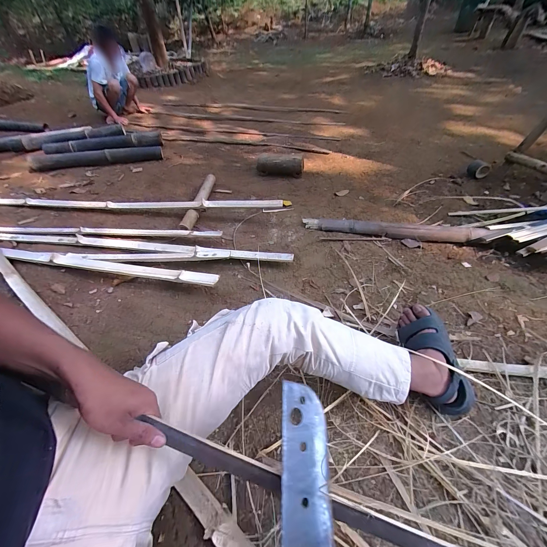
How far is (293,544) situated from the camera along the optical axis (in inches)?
10.47

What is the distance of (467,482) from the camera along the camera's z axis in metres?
0.505

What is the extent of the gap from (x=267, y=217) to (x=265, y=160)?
24.28 inches

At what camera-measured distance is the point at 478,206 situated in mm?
1403

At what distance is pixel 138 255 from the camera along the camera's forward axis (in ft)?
3.337

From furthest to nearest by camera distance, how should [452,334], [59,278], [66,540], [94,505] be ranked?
[59,278]
[452,334]
[94,505]
[66,540]

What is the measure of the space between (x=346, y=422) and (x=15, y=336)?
0.626 m

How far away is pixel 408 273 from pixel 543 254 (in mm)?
504

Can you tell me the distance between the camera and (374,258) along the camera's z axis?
105.7cm

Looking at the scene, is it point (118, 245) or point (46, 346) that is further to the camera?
point (118, 245)

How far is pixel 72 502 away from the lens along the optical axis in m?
0.286

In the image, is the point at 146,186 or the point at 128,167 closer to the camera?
the point at 146,186

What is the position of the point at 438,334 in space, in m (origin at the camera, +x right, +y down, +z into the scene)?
(0.415, 0.152, 0.637)

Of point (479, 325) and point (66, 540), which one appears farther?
point (479, 325)

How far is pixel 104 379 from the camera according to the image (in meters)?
0.311

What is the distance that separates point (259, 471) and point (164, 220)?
4.042ft

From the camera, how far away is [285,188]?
5.190 feet

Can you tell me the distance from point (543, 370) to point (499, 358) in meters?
0.085

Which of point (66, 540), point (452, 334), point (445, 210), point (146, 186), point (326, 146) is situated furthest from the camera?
point (326, 146)

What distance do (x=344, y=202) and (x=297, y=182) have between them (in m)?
0.358

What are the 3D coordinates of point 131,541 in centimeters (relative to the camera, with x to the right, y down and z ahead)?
(-17.5, 32.9, 31.1)

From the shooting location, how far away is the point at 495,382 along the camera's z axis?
2.133 ft

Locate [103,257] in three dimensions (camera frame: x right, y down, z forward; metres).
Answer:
(-0.689, -0.066, 1.027)
